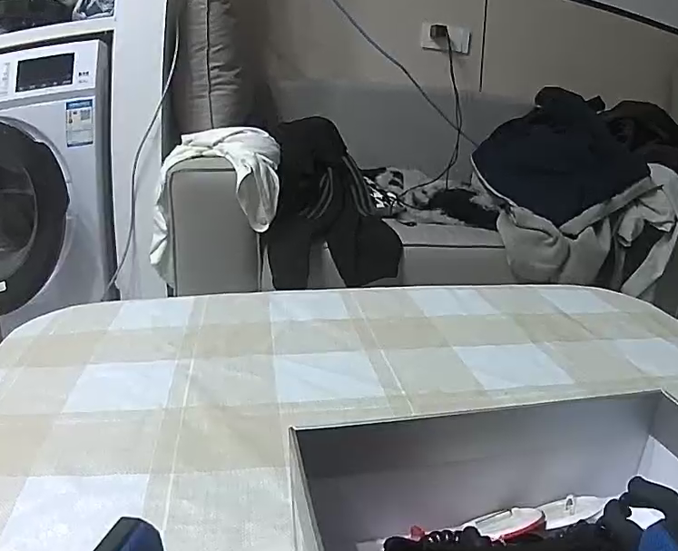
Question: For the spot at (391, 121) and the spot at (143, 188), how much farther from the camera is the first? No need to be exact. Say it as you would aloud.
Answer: Forty centimetres

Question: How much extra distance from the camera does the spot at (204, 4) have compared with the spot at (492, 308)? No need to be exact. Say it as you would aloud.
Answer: Seventy-two centimetres

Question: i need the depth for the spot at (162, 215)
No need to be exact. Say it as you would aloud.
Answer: One hundred sixteen centimetres

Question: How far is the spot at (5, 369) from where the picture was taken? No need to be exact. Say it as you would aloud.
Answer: Thirty-nine centimetres

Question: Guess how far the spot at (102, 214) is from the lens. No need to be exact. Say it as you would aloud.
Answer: One hundred twenty-seven centimetres

